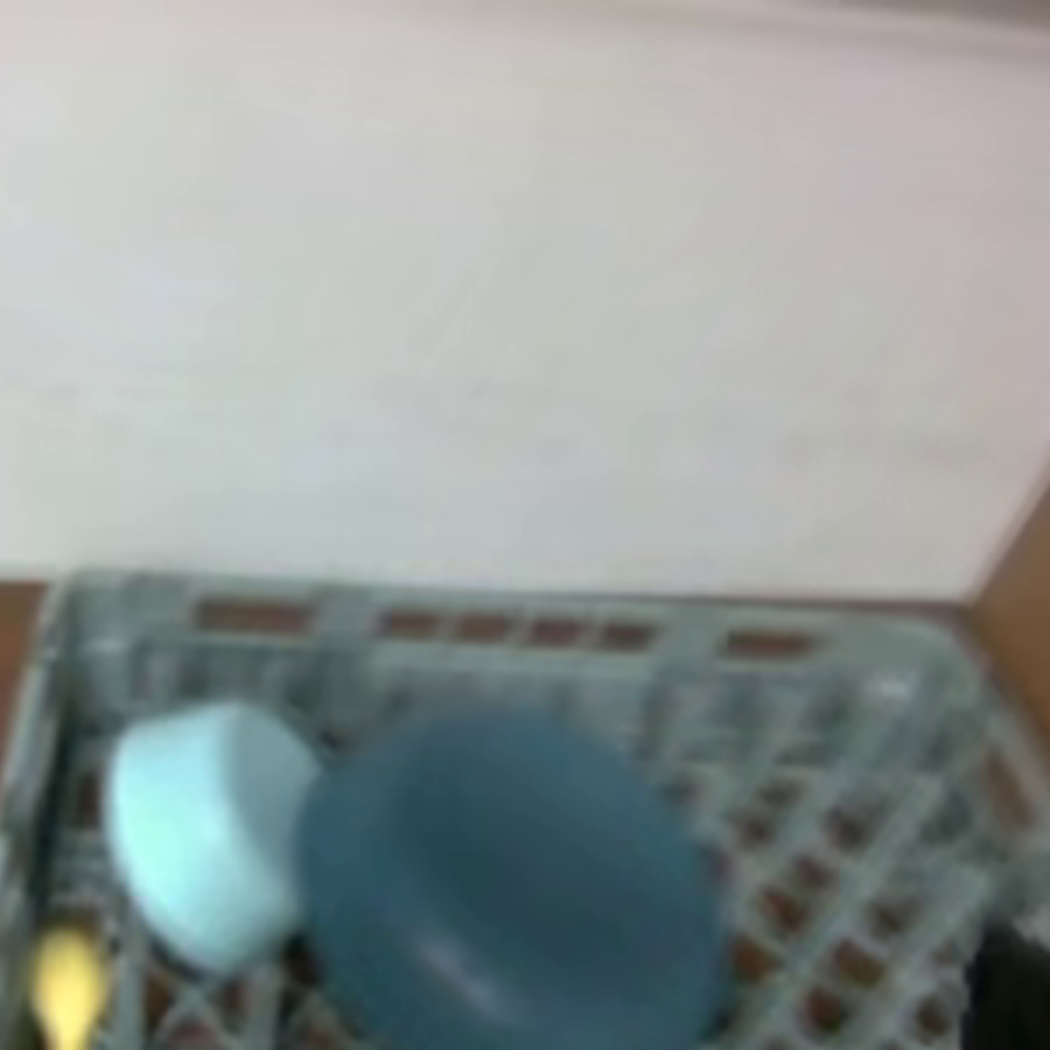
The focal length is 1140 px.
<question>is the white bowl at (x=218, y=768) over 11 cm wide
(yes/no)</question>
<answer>No</answer>
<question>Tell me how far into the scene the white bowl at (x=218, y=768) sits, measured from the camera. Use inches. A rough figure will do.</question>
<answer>~18 in</answer>
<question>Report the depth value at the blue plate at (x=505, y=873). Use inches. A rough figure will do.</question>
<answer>~18 in</answer>
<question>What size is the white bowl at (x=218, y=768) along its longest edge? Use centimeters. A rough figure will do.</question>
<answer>~11 cm</answer>
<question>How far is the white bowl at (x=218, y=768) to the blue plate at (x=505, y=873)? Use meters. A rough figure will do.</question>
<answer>~0.12 m</answer>
